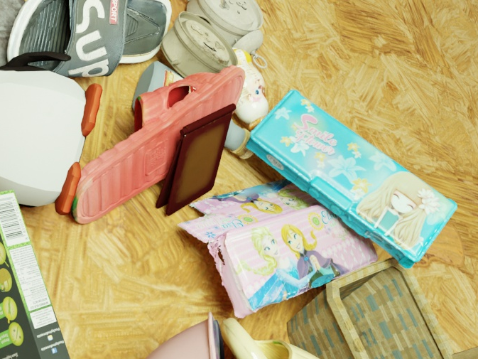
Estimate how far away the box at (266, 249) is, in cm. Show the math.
Endpoints: (230, 302), (372, 245)
True span ≈ 17.1 cm
Span in the image = √((372 - 230)² + (302 - 245)²) = 153 px
Focal length ≈ 650 px
Distance from the camera = focal length · true span / span in the image = 650 · 17.1 / 153 = 72.6 cm
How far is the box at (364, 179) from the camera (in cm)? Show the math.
Endpoints: (263, 118), (435, 240)
True span ≈ 25.0 cm
Span in the image = √((435 - 263)² + (240 - 118)²) = 211 px
Distance from the camera = focal length · true span / span in the image = 650 · 25.0 / 211 = 77.0 cm
